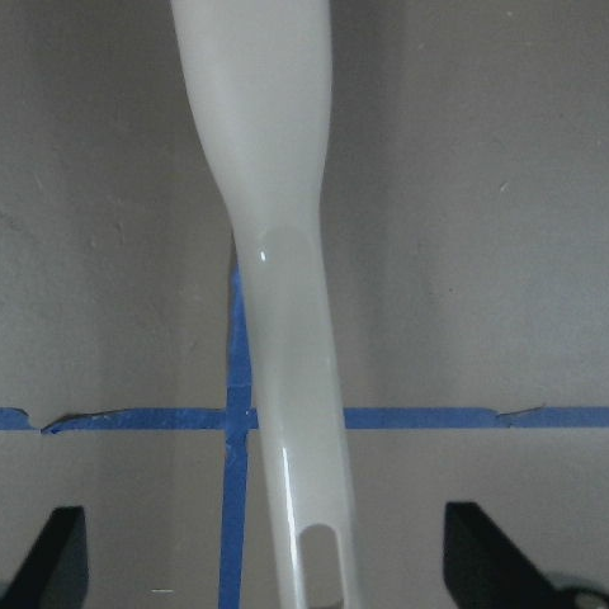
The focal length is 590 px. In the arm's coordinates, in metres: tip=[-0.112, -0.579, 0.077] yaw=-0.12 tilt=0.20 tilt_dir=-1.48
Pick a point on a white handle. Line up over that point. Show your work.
White handle: at (256, 56)
Going straight down, the gripper lands at: (240, 396)
Offset right in the image: about 0.001 m
Offset up in the image: about 0.120 m
Image right, in the arm's axes = (cos(yaw), sin(yaw)) = (cos(-0.12), sin(-0.12)) = (0.993, -0.120)
Image up, in the arm's axes = (-sin(yaw), cos(yaw)) = (0.120, 0.993)
Move = offset right * image right + offset up * image up = 0.001 * (0.993, -0.120) + 0.120 * (0.120, 0.993) = (0.015, 0.119) m
Target = tip + move = (-0.112, -0.579) + (0.015, 0.119) = (-0.097, -0.460) m
Length of the move = sqrt(0.015^2 + 0.119^2) = 0.120 m
Lined up before moving (within 0.02 m)? 0.120 >= 0.02, so no
